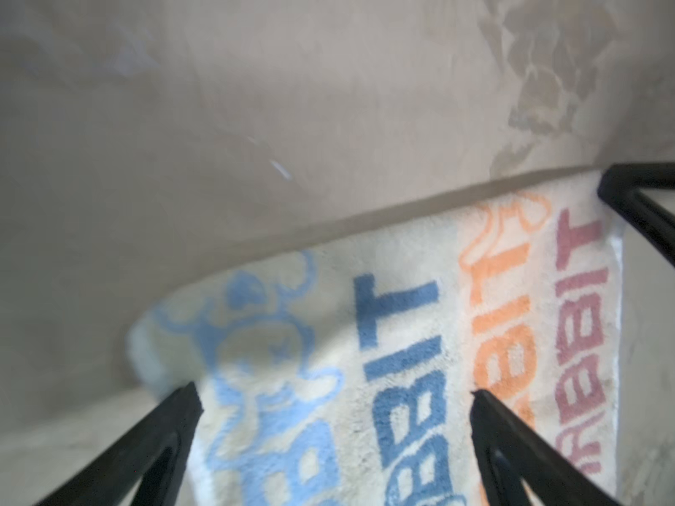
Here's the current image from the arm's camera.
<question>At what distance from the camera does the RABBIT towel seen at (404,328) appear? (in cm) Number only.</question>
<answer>14.0</answer>
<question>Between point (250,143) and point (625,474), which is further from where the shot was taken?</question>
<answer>point (625,474)</answer>
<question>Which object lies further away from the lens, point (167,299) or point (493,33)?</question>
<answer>point (493,33)</answer>
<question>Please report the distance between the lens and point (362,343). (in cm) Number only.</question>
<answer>13.3</answer>
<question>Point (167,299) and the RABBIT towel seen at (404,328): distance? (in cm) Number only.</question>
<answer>10.3</answer>
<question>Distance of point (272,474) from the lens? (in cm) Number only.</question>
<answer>12.6</answer>
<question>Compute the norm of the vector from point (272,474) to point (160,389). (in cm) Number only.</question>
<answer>6.0</answer>
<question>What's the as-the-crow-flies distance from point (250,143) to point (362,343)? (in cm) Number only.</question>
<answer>9.4</answer>
